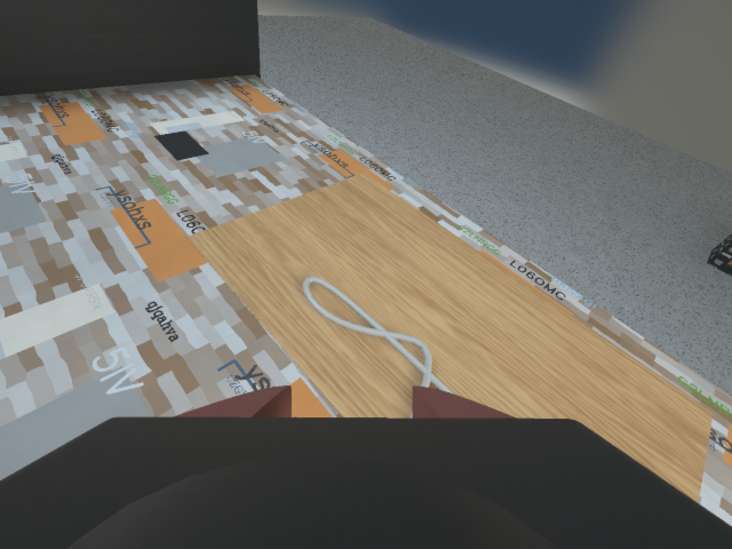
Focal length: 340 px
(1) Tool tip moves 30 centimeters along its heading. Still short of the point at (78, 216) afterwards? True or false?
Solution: False.
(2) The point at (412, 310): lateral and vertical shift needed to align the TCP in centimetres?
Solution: Right: 4.5 centimeters; up: 2.5 centimeters.
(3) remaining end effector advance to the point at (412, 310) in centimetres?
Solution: 14.0 centimeters.
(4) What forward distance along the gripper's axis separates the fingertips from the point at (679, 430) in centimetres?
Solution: 10.4 centimeters.
